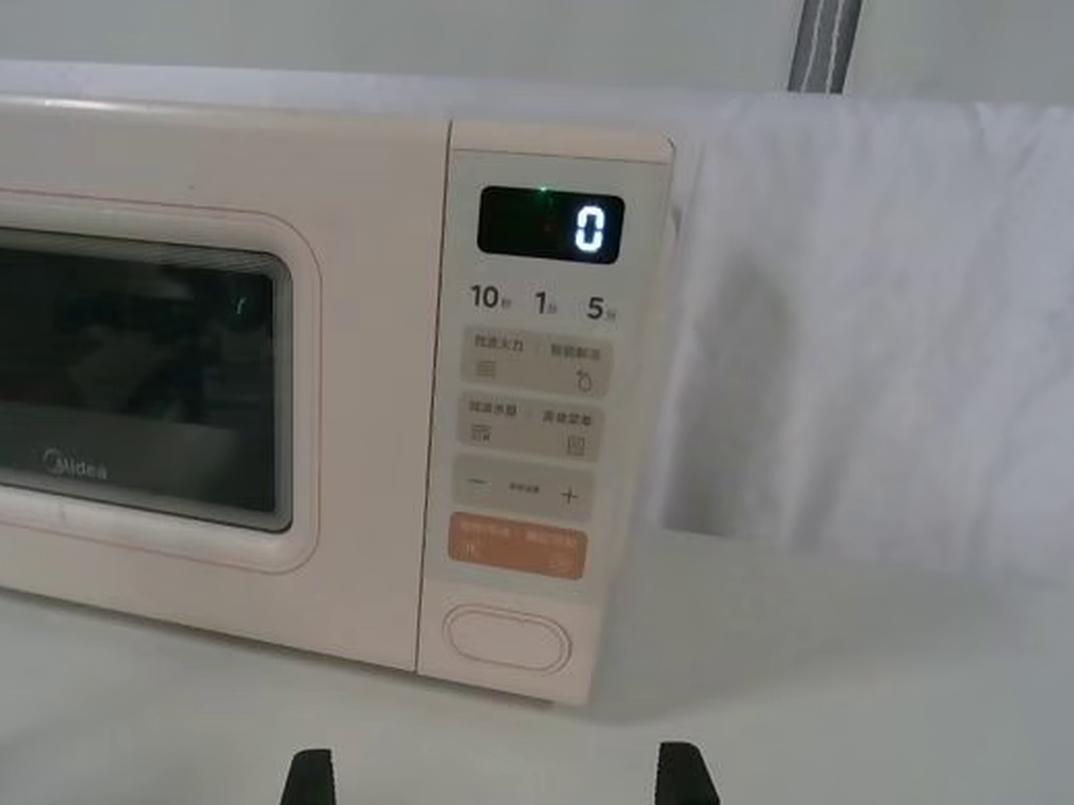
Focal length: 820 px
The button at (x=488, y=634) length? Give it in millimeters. ~57 millimeters.
